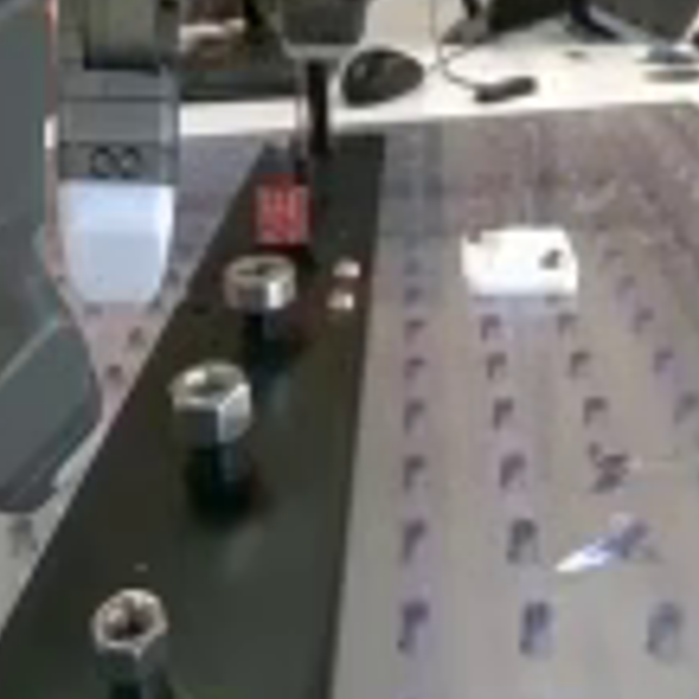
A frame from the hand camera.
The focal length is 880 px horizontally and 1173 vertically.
Q1. what's the real distance the bearing located at (259, 291) to the smaller nut located at (131, 625)
A1. Best guess: 0.13m.

Q2. Is it the larger nut located at (214, 407) or the spot at (484, 150) that's closer to the camera?
A2. The larger nut located at (214, 407).

Q3. camera to the spot at (586, 689) distance pls
A3. The camera is 0.17m from the spot at (586, 689).

Q4. Determine whether the smaller nut located at (131, 625) is positioned at a distance of less than 0.28m from the camera.
A4. Yes

Q5. In this photo, does the bearing located at (259, 291) lie less than 0.2m from the point the shot was taken from?
A5. No

